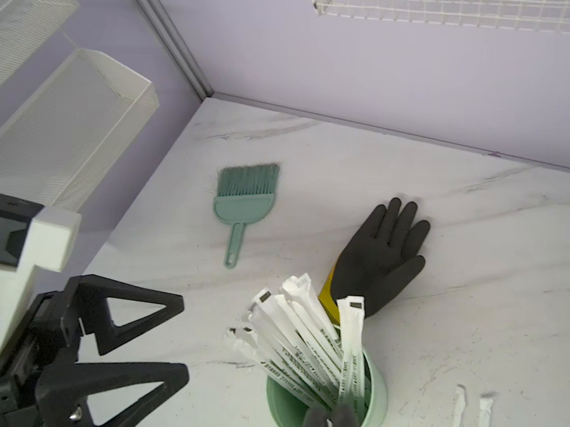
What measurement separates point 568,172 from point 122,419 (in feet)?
1.990

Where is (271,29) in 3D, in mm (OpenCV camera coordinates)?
(-19, -291, 609)

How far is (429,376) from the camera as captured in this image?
1.348ft

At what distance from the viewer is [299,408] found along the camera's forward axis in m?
0.350

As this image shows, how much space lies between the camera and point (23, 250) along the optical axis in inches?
8.51

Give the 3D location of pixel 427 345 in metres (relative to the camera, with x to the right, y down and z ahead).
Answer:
(0.190, 0.163, 0.429)

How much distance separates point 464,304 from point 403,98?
0.324 metres

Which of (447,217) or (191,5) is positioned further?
(191,5)

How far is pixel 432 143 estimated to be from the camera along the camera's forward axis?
578mm

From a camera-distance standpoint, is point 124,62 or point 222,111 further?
point 222,111

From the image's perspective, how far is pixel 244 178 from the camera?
66.5cm

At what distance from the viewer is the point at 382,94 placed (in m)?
0.585

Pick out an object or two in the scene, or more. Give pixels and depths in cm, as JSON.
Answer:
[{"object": "small green brush", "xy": [245, 194], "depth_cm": 64.7}]

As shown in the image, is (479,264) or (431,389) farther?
(479,264)

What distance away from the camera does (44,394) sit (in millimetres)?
198

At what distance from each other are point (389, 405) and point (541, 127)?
42.5 cm

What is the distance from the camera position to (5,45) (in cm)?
44.4

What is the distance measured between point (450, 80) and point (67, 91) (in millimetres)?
601
